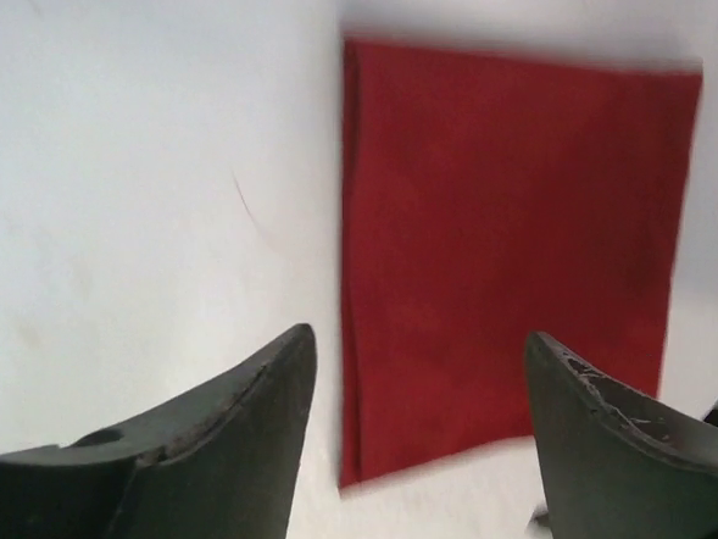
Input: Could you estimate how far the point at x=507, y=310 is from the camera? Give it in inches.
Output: 12.5
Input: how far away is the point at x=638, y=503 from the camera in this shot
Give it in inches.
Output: 2.6
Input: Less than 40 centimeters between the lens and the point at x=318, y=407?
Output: yes
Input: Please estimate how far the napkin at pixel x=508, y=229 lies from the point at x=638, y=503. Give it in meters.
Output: 0.251
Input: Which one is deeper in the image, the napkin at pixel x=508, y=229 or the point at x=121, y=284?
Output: napkin at pixel x=508, y=229
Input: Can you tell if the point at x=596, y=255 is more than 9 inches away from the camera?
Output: yes
